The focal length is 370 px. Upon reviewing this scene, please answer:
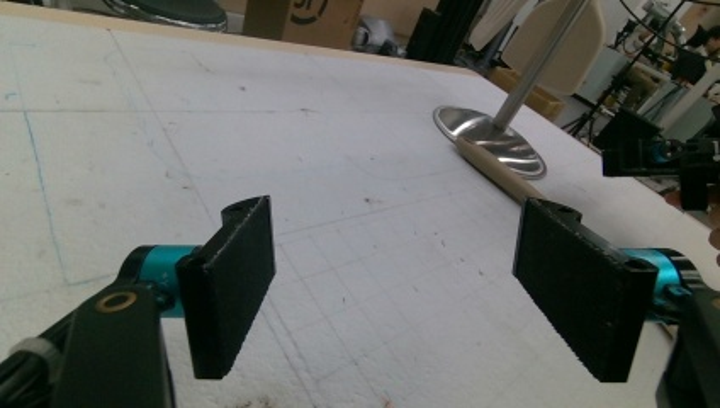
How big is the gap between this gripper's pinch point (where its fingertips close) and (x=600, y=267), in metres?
0.056

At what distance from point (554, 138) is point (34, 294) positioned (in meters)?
0.658

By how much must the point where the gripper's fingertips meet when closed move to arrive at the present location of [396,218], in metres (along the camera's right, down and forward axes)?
(0.016, 0.003, 0.148)

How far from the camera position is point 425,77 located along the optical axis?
0.602 m

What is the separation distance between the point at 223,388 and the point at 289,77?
0.323 m

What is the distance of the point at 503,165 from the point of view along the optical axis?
0.356m

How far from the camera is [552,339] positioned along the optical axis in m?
0.224

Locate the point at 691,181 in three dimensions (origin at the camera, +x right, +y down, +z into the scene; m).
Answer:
(0.290, -0.020, 0.320)

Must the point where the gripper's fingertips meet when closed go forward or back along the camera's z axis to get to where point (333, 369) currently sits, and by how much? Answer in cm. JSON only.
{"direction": "forward", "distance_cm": 4.4}

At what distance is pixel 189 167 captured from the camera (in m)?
0.223

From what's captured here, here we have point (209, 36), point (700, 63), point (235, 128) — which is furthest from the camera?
point (700, 63)

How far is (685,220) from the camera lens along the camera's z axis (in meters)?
0.521

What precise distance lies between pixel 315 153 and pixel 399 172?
0.075 m

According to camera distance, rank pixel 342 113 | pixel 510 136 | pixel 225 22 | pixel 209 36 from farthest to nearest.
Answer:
pixel 225 22 → pixel 510 136 → pixel 209 36 → pixel 342 113

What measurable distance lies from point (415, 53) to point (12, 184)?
8.895 feet

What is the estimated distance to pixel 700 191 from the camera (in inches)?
12.50

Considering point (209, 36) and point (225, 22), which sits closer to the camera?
point (209, 36)

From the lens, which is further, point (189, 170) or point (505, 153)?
point (505, 153)

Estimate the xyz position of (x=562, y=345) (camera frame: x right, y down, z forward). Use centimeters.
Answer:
(12.3, 8.6, 22.2)

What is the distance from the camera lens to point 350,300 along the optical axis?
19.1 centimetres

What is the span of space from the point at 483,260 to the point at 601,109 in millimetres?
3577

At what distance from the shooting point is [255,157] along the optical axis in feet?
0.839

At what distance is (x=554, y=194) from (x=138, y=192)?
39.7 centimetres

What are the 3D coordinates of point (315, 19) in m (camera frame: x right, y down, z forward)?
(-0.222, -0.904, 1.797)

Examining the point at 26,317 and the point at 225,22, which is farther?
the point at 225,22

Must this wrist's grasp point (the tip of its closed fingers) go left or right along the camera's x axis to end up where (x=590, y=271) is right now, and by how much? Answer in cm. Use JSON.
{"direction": "right", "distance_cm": 3.8}

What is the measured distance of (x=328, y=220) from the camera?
0.764 ft
